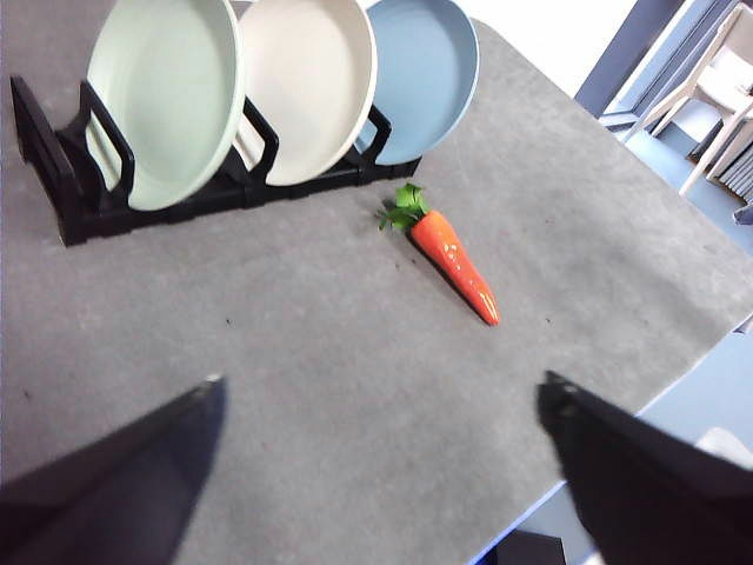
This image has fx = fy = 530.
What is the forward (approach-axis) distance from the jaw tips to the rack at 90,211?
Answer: Looks like 13.5 inches.
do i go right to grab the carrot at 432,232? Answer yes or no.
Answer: yes
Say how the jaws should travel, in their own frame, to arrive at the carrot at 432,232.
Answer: Go 2.0 inches right, 3.0 inches down and 17.1 inches forward.
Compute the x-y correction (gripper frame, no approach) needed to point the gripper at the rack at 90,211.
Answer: The sideways and vertical offset from the gripper's axis to the rack at 90,211 is 10.0 inches left and 1.3 inches down.
